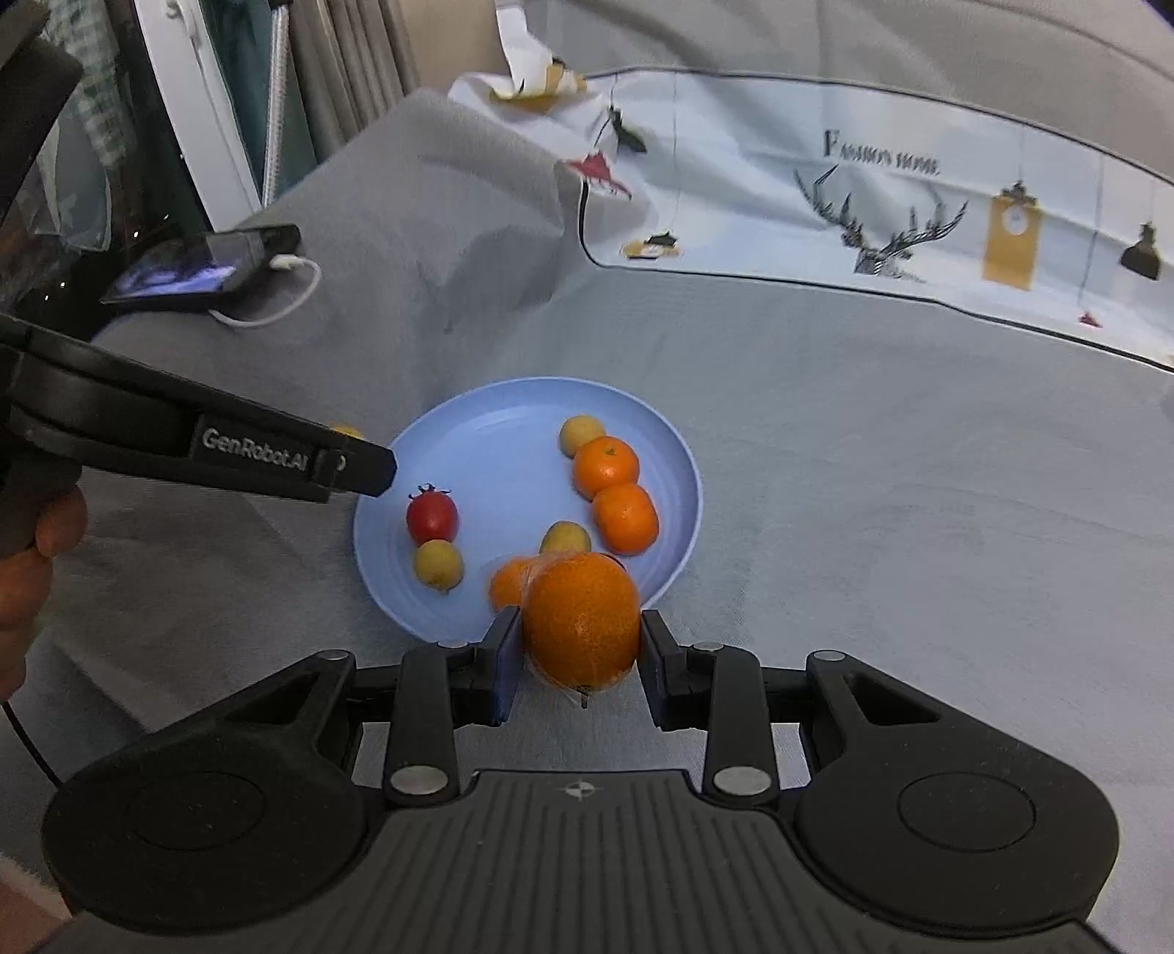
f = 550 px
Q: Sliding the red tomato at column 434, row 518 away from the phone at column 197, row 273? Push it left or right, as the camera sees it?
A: Right
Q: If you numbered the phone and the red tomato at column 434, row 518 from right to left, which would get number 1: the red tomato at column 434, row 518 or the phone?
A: The red tomato
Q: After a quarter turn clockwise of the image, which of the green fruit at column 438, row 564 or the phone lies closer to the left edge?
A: The green fruit
